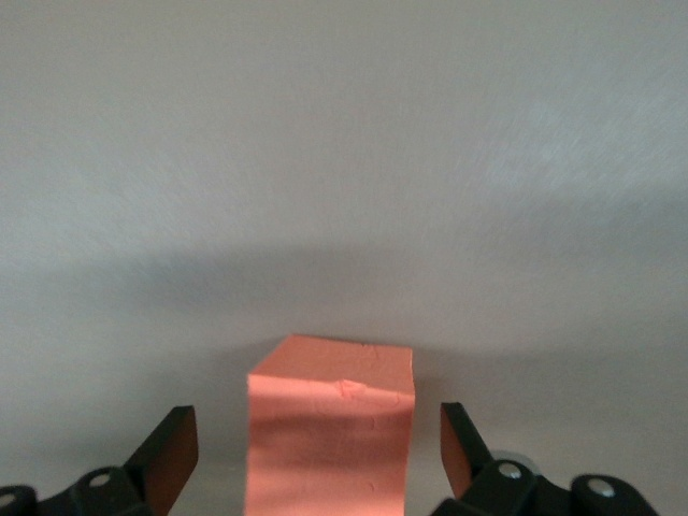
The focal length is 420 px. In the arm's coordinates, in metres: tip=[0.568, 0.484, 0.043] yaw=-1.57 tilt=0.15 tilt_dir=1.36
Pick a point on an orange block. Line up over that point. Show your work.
Orange block: at (331, 431)
Going straight down, the gripper lands at: (319, 411)
Offset right in the image: about 0.007 m
Offset up in the image: about -0.001 m
Image right, in the arm's axes = (cos(yaw), sin(yaw)) = (cos(-1.57), sin(-1.57)) = (0.001, -1.000)
Image up, in the arm's axes = (-sin(yaw), cos(yaw)) = (1.000, 0.001)
Move = offset right * image right + offset up * image up = 0.007 * (0.001, -1.000) + (-0.001) * (1.000, 0.001) = (-0.001, -0.007) m
Target = tip + move = (0.568, 0.484) + (-0.001, -0.007) = (0.567, 0.477) m
Length of the move = sqrt((-0.001)^2 + (-0.007)^2) = 0.007 m
Lined up before the move (within 0.02 m)? 0.007 < 0.02, so yes
